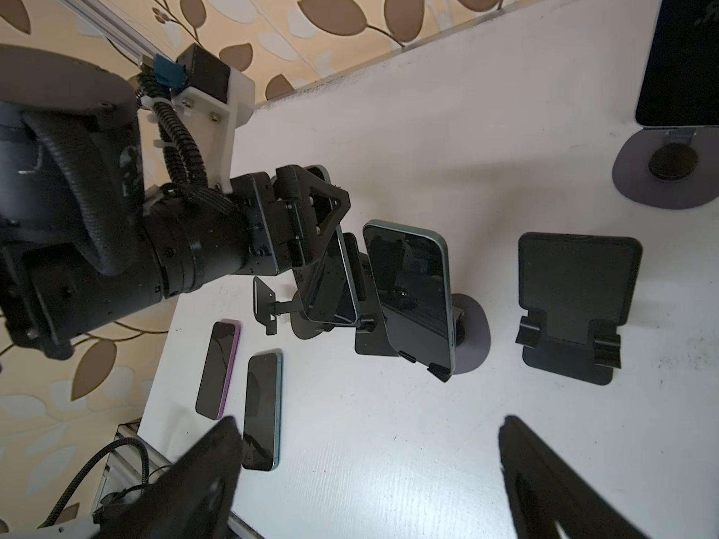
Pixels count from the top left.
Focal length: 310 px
Prompt: To get my fingers lined up with the phone stand near (x=578, y=273), which way and how far do I move sideways? (Unit: millimeters)
Response: Around 145 millimeters to the right.

Prompt: Approach-axis distance from fingertips to the phone stand near (x=578, y=273), please. (Unit: millimeters)
Response: It's 120 millimeters.

